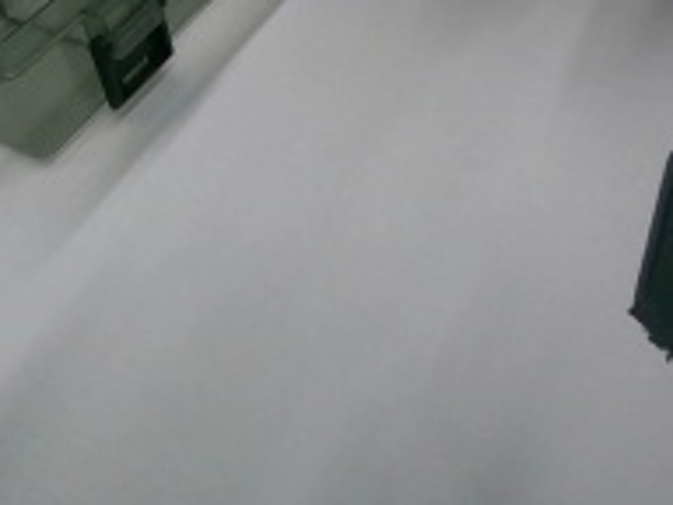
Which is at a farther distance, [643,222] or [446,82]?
[446,82]

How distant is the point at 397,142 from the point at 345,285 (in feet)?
0.159

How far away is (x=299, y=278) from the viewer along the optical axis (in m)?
0.180

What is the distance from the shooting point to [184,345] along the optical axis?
170mm

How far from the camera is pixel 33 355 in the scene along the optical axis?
0.555ft

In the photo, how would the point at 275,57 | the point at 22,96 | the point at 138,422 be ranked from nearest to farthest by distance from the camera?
the point at 138,422 → the point at 22,96 → the point at 275,57

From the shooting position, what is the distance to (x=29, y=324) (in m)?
0.174

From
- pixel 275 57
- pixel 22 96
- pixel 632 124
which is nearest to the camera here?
pixel 22 96

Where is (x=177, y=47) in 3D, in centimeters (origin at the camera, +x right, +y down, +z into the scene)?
(-5.1, -6.5, 23.4)

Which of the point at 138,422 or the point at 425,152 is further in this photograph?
the point at 425,152

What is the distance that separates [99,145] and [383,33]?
3.65 inches

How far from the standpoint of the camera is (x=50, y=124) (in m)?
0.198

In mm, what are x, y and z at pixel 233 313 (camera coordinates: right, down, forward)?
(-24, 14, 175)

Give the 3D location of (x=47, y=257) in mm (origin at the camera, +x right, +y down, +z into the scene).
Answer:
(-73, 1, 186)

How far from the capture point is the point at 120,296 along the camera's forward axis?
0.178 metres

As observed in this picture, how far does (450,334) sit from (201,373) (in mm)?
55

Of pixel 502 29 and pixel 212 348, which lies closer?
pixel 212 348

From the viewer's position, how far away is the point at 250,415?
0.160m

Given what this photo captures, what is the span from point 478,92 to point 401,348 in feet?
0.279

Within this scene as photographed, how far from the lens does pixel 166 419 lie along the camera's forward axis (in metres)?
0.160

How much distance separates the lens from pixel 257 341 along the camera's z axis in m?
0.170

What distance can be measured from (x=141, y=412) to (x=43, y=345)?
31 mm
